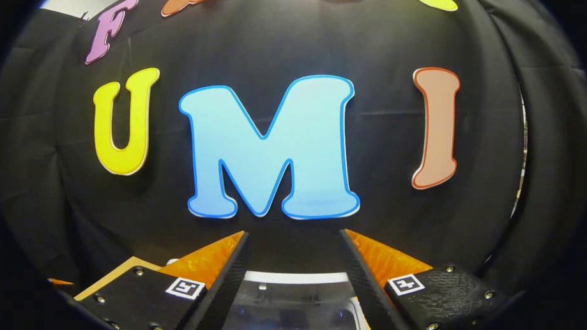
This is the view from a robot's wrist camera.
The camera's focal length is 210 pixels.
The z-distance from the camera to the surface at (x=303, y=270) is 43.9 cm.
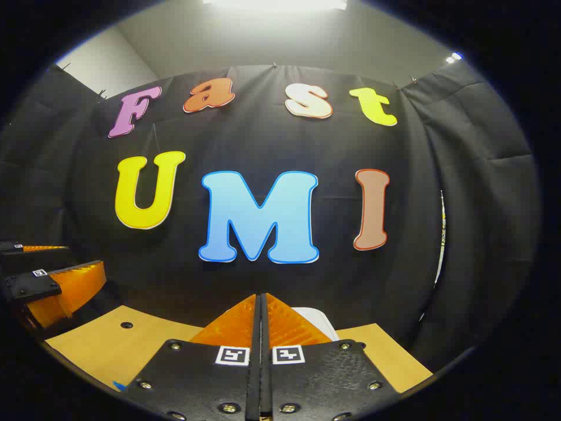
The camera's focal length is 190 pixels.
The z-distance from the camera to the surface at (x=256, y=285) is 53.0 cm.
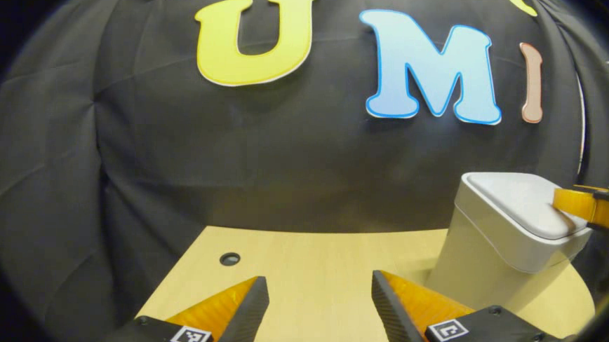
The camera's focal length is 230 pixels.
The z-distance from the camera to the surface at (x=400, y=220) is 56.5 cm.
